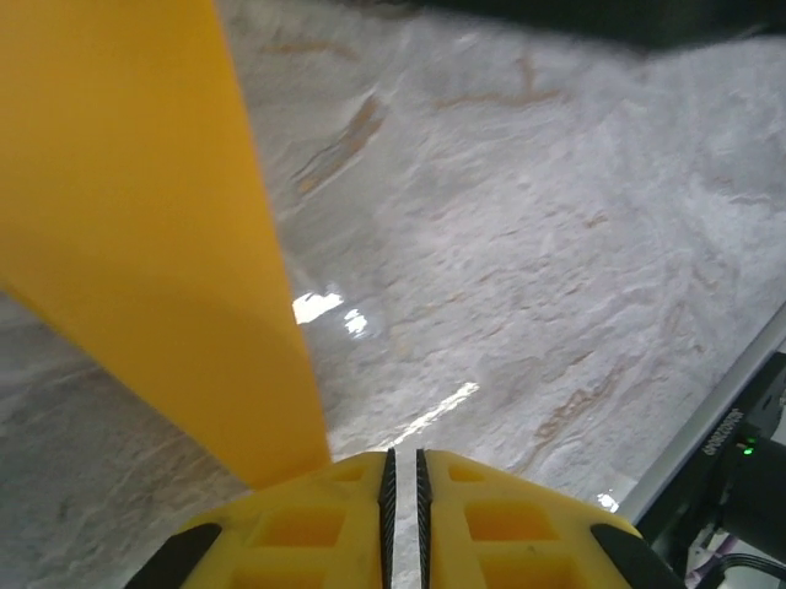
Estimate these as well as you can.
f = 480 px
- To get my fingers lined up with the orange sheet at (135, 221), which way and how far do I move sideways in centimeters? Count right as positive.
= -3.6
- What's the distance from my viewpoint to the orange sheet at (135, 221) in centimeters?
= 6.4
